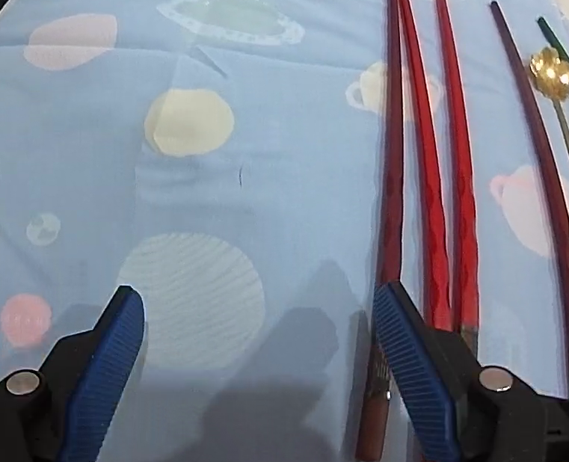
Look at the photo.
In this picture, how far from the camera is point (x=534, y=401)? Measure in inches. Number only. 2.8
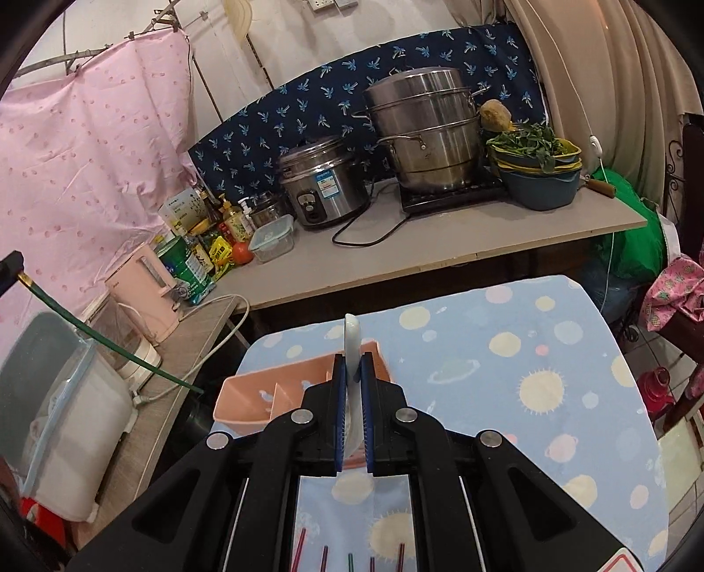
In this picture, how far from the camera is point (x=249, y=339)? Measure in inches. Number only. 29.3
